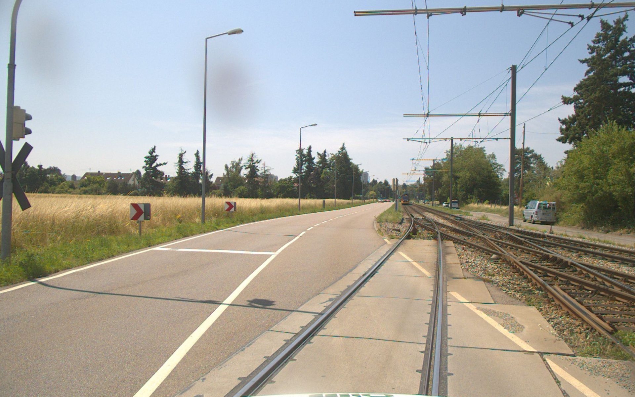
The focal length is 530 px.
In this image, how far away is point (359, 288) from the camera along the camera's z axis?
31.1 feet

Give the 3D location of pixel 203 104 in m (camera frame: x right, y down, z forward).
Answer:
(-5.45, -3.98, 24.48)

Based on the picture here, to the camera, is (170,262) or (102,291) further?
(170,262)

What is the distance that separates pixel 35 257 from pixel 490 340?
999 centimetres

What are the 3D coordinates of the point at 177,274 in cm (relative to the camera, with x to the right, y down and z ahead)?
(-283, 148, 1041)

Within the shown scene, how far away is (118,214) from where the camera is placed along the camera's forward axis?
17380mm

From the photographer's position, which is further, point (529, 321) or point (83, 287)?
point (83, 287)

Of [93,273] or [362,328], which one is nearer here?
[362,328]

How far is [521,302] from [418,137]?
30960 mm

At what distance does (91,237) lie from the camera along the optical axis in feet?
52.2

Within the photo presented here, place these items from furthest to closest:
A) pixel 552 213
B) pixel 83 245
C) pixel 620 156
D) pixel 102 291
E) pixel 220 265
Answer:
pixel 552 213 > pixel 620 156 > pixel 83 245 > pixel 220 265 > pixel 102 291

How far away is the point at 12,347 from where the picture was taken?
5.40 metres

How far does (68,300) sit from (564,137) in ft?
214

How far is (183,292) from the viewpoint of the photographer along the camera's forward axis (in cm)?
861

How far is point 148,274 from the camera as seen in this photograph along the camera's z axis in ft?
33.9

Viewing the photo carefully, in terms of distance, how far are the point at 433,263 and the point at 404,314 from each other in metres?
5.88

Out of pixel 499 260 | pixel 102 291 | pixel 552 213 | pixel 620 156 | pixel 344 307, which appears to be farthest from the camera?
pixel 552 213

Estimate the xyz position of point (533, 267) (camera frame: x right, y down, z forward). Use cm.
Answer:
(542, 175, 1370)

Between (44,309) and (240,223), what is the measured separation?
21.6m

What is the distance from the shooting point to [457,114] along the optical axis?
38.1 m

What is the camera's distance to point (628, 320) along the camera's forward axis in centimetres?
801

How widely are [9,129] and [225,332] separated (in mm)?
6675

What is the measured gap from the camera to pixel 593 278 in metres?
12.1
